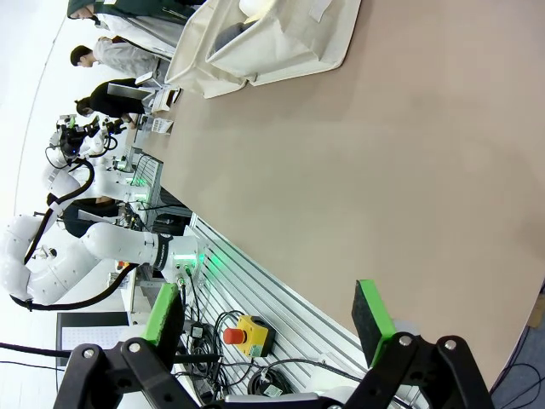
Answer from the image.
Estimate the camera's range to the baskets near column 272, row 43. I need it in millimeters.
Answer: That's 391 mm.
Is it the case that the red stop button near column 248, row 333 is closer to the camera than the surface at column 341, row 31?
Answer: No
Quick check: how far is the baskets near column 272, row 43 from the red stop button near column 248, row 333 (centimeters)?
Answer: It comes to 56.6 cm.
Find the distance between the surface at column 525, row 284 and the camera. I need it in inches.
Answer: About 7.2 in.
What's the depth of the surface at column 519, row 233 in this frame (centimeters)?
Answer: Looks like 19.6 cm.
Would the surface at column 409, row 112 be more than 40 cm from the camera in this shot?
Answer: No
